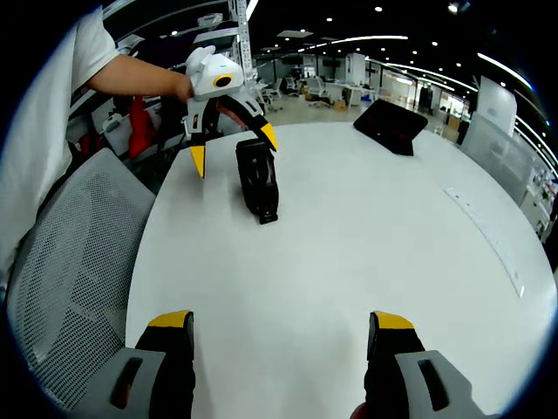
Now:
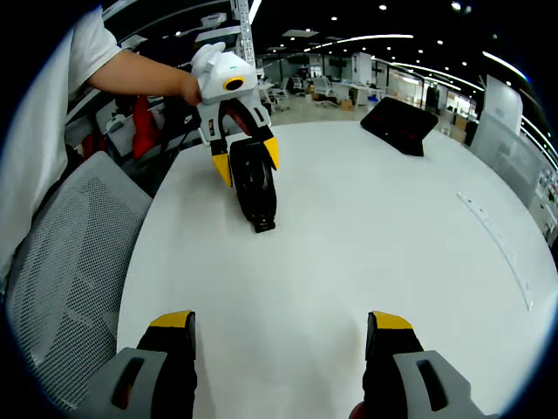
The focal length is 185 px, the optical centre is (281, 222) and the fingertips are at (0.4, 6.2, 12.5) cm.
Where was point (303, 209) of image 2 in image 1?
[302, 204]
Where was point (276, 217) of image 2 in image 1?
[277, 211]
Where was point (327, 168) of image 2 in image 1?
[322, 166]
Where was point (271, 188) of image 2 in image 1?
[274, 184]
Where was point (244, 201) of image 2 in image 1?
[248, 195]
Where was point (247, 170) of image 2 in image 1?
[253, 167]
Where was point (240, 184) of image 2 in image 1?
[245, 179]
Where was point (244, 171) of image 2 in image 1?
[250, 168]
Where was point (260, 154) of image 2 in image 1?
[265, 153]
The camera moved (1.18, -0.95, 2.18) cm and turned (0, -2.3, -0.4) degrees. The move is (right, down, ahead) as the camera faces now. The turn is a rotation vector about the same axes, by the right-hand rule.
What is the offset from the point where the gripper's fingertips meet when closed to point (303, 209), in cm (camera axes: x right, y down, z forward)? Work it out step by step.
In image 1: (302, 204)
Lens distortion: small
Corrected for the turn = (302, 204) rotated by (0, 2.3, 0.4) degrees = (310, 204)
Disparity in x = 310 - 303 = 7 px, too small to triangulate
Depth by eye: about 24.1 cm
Right of the camera = (x - centre x) * depth / focal length = (303 - 281) * 24.1 / 185 = 2.9 cm
Down from the camera = (y - centre y) * depth / focal length = (209 - 222) * 24.1 / 185 = -1.7 cm
Offset = (right, down, depth) - fingertips = (2.9, -1.7, 24.1) - (0.4, 6.2, 12.5) = (2.5, -7.9, 11.6) cm
If I closed now, would that point be between the fingertips? no
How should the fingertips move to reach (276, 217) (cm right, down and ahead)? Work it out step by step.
In image 1: (277, 211)
Lens distortion: small
Corrected for the turn = (277, 211) rotated by (0, 2.3, 0.4) degrees = (285, 211)
Disparity in x = 285 - 276 = 9 px, too small to triangulate
Depth by eye: about 23.5 cm
Right of the camera = (x - centre x) * depth / focal length = (276 - 281) * 23.5 / 185 = -0.6 cm
Down from the camera = (y - centre y) * depth / focal length = (217 - 222) * 23.5 / 185 = -0.6 cm
Offset = (right, down, depth) - fingertips = (-0.6, -0.6, 23.5) - (0.4, 6.2, 12.5) = (-1.0, -6.8, 11.0) cm
If I closed now, would that point be between the fingertips? no
